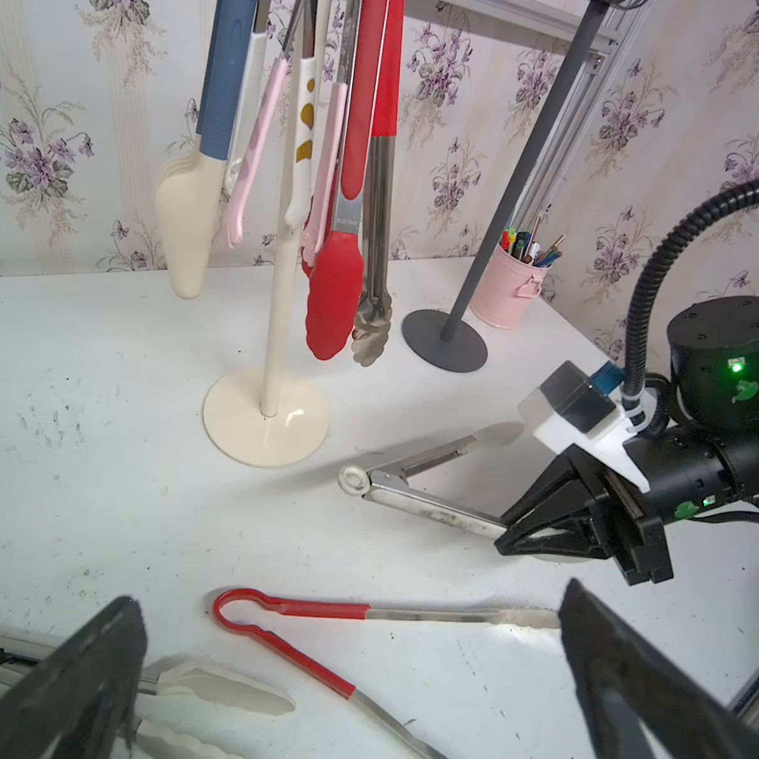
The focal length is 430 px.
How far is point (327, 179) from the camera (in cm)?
24.7
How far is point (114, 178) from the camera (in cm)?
54.1
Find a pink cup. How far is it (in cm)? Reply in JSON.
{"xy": [511, 286], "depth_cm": 68.4}
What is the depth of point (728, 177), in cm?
66.1
